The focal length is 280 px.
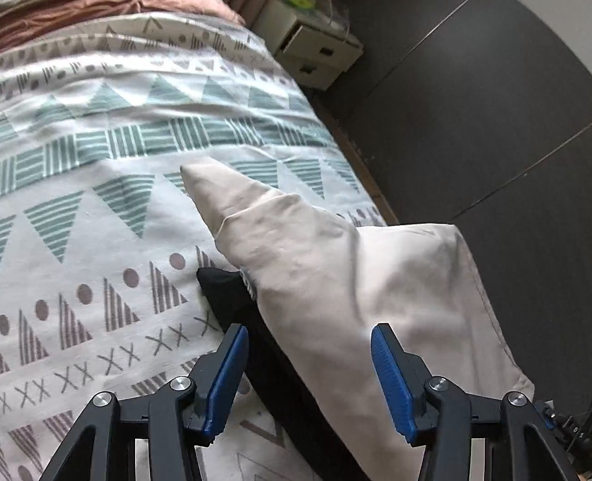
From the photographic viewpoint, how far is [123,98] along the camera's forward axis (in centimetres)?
26.2

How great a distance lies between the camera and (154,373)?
0.568ft

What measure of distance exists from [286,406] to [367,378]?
0.094m

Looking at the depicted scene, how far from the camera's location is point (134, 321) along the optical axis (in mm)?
184

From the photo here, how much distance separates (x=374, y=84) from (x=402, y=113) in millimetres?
209

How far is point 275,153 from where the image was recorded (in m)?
0.350

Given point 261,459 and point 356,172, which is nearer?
point 261,459

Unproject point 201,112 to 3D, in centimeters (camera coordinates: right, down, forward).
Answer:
(-12.0, -16.3, 31.5)

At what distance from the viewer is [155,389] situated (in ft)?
0.549

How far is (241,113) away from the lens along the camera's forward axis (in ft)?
1.154

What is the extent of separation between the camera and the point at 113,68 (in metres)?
0.269

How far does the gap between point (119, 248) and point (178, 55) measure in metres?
0.332

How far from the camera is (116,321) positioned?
0.176 meters

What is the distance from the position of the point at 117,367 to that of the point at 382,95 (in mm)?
1370

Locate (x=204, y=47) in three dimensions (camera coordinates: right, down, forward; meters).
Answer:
(-0.162, -0.342, 0.387)

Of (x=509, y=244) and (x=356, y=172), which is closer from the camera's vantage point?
(x=509, y=244)

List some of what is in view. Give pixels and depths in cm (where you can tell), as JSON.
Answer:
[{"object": "big beige cloth garment", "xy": [351, 286]}, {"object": "dark grey wall", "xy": [510, 131], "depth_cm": 78.0}]

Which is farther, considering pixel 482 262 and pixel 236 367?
pixel 482 262
